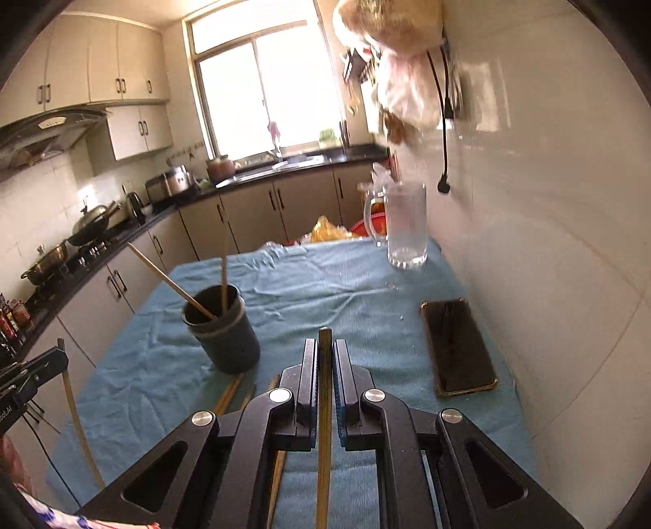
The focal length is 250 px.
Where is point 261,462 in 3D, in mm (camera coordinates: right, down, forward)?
(-16, 47, 52)

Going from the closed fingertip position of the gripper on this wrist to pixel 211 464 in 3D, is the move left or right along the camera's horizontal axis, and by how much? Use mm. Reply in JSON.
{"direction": "left", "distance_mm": 33}

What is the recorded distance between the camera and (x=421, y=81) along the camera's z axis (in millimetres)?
451

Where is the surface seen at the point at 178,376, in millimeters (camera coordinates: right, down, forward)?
(-222, 148, 321)

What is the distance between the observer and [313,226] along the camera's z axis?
5.120 ft

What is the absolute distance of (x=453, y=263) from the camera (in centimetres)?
66.7

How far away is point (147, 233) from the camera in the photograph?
1.193 meters

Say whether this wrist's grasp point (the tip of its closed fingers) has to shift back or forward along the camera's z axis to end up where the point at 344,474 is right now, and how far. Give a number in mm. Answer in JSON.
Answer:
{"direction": "forward", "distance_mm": 60}

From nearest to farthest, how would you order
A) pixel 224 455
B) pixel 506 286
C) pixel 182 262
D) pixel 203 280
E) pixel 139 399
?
pixel 224 455, pixel 139 399, pixel 506 286, pixel 203 280, pixel 182 262

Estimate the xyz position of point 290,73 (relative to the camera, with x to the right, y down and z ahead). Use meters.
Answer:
(-0.244, -1.663, 1.470)

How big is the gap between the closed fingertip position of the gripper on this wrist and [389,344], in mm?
218

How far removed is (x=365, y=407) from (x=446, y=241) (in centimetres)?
74.5

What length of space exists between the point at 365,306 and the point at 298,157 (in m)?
1.460

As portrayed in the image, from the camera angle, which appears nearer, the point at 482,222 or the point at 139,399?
the point at 139,399

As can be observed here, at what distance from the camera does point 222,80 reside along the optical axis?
149.2cm

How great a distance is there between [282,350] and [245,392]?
3.30 inches

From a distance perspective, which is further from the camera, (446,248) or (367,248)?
(446,248)

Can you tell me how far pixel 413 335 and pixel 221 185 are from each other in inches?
65.30

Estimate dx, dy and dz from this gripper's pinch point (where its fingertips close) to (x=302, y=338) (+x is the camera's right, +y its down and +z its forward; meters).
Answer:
(-0.028, 0.047, 0.228)

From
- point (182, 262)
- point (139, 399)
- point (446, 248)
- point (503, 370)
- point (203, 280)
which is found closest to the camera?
point (503, 370)

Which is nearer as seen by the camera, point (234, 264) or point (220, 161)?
point (234, 264)

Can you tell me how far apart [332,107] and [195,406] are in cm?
207.0

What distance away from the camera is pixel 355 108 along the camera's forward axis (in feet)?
4.776

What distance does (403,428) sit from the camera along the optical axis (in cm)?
6.3

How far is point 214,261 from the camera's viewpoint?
63.7 cm

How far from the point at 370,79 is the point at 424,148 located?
847 millimetres

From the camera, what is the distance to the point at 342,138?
64.10 inches
